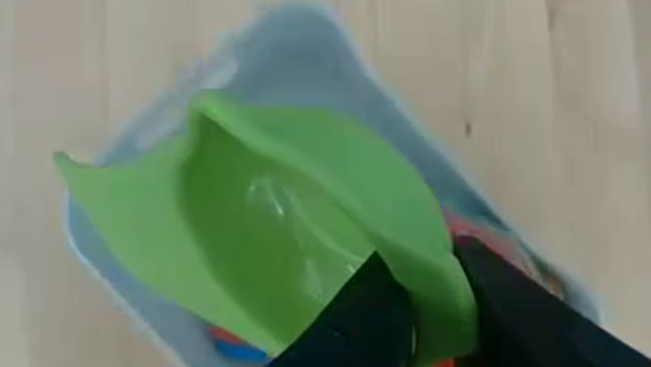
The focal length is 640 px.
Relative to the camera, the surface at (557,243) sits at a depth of 36.4 cm.
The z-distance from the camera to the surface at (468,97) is 36.5 cm.
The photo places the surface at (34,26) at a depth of 35.6 cm.
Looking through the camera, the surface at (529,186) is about 36.5 cm away.
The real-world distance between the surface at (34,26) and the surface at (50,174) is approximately 8.2 cm.
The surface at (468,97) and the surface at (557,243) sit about 9.9 cm from each other.
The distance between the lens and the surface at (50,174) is 35.3 cm.
